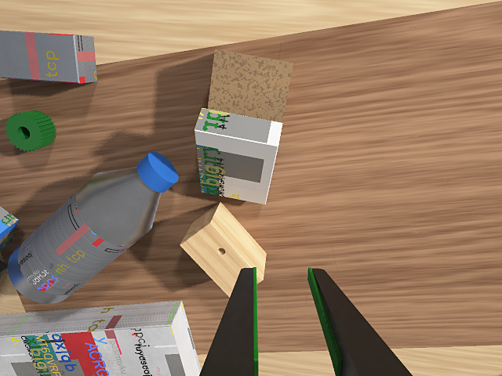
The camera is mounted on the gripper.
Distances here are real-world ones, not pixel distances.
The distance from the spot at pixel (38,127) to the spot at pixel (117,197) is 0.094m.
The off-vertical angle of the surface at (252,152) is 51 degrees.
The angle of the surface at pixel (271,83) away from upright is 90 degrees.
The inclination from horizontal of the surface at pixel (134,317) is 90 degrees.
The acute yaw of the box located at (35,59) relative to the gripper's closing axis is 3 degrees.
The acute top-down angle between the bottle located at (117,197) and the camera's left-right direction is 41 degrees.
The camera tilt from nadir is 21 degrees.
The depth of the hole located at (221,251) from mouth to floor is 0.004m.
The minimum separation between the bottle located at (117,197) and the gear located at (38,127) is 0.048m.
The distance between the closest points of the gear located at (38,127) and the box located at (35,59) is 0.027m.
